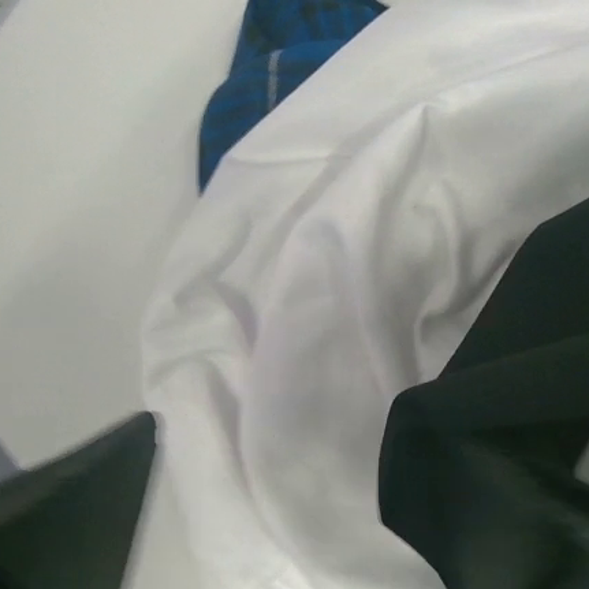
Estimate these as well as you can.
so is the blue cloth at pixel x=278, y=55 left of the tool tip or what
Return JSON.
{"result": true}
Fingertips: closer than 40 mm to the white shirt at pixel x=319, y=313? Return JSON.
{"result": false}
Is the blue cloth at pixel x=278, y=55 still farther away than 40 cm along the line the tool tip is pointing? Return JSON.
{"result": false}
